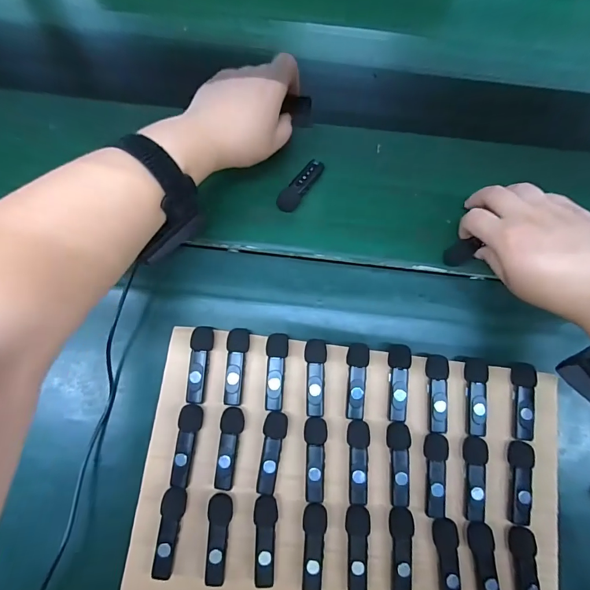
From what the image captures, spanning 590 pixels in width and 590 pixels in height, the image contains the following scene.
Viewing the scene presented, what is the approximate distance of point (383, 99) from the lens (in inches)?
27.84

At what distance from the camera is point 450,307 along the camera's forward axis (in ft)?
1.187

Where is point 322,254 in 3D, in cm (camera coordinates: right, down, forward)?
(2.7, -4.0, 37.3)

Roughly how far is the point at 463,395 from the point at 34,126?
1.957 ft

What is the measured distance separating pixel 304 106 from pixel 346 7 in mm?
318

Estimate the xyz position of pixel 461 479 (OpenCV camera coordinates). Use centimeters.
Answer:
(14.3, 15.8, 32.1)

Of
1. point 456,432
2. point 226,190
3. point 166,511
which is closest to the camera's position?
point 166,511

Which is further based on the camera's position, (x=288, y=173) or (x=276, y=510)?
(x=288, y=173)

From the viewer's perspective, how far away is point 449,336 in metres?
0.356

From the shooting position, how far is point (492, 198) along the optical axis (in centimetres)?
33.1

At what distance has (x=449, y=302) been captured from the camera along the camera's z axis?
1.190ft

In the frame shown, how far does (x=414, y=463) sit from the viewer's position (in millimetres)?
327

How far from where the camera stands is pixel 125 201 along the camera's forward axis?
23.1cm

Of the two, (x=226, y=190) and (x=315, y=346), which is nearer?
(x=315, y=346)

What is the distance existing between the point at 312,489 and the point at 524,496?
172 millimetres

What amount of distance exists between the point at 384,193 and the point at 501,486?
292mm

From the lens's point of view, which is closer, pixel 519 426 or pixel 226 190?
pixel 519 426

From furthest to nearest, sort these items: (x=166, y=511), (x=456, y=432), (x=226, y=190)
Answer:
(x=226, y=190) → (x=456, y=432) → (x=166, y=511)

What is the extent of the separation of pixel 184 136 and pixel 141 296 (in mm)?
149

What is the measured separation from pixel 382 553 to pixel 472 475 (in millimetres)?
98

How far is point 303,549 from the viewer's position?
0.300 m

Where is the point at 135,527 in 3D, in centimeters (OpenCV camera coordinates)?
(-13.2, 19.2, 31.1)

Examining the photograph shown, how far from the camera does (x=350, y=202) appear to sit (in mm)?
394
